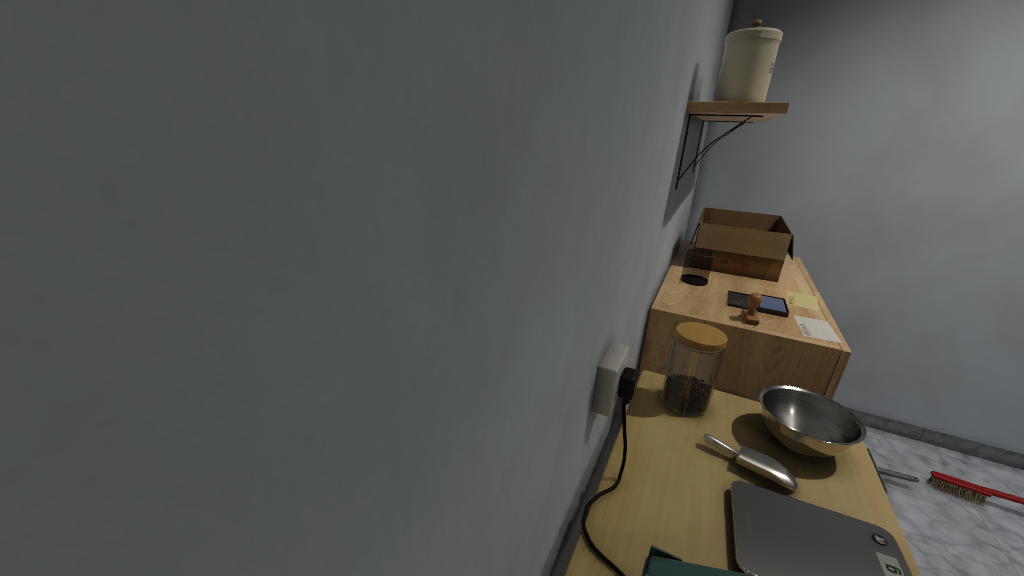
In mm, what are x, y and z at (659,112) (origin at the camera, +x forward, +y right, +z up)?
(612, 228, 271)

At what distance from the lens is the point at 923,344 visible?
1694 millimetres

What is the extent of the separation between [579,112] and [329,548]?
0.303 metres

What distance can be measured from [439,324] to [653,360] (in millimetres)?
1042

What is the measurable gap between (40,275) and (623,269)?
601 millimetres

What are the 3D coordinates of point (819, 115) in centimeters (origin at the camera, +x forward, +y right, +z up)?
(161.1, 125.1, 70.2)

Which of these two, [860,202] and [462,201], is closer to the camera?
[462,201]

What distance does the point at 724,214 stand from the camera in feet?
5.280

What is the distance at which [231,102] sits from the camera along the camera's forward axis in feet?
0.307

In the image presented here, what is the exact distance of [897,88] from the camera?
4.873ft

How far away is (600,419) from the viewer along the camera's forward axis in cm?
72.3

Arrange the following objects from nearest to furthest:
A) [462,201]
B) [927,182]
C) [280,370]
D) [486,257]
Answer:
[280,370] → [462,201] → [486,257] → [927,182]

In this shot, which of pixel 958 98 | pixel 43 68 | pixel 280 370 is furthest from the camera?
pixel 958 98

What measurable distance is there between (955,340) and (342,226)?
243.5cm

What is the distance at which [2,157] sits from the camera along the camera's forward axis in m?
0.066

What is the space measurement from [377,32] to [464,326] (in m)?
0.135

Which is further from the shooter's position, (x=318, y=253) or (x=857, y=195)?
(x=857, y=195)

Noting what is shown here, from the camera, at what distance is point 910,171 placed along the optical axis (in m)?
1.541

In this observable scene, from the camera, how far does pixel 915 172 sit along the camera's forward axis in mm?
1536

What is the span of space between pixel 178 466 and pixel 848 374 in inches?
96.34

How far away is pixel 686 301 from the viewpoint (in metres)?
1.125

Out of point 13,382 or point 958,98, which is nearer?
point 13,382

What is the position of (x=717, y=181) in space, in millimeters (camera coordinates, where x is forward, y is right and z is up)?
(1852, 961, 498)
